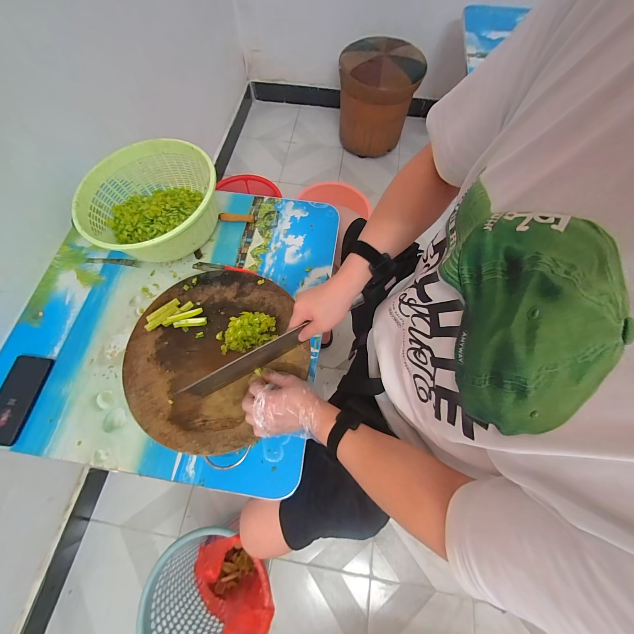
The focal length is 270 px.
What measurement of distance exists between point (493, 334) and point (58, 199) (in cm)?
88.8

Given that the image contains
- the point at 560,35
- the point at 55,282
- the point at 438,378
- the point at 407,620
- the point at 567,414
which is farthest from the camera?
the point at 407,620

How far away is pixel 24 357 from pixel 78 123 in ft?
4.91

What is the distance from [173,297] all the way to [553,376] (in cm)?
58.3

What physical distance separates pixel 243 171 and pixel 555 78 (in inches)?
55.02

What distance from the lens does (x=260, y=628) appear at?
0.53m

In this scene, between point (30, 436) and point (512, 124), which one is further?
point (30, 436)

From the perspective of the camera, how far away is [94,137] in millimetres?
1475

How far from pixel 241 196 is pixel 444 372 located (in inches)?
25.62

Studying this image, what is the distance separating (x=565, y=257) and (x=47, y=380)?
0.80 meters

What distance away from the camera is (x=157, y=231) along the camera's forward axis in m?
0.59

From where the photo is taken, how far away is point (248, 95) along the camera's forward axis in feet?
4.42

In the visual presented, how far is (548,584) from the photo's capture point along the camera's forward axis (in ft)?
0.58

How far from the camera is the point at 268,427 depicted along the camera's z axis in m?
0.42

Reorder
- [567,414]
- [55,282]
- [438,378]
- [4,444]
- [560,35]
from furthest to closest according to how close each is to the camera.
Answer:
1. [55,282]
2. [4,444]
3. [438,378]
4. [560,35]
5. [567,414]

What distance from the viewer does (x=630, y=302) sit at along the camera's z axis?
0.443 ft

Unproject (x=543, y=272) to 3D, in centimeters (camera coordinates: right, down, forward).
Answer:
(15.6, -3.1, 18.4)

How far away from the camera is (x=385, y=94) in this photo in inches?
41.32

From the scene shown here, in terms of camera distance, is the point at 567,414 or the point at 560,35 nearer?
the point at 567,414

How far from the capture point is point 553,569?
177 millimetres

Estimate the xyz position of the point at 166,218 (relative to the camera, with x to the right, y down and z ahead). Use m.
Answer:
(-0.328, -0.213, 0.582)

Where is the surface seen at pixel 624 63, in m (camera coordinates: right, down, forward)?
(0.167, -0.138, 0.146)

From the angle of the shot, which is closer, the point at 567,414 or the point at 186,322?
the point at 567,414
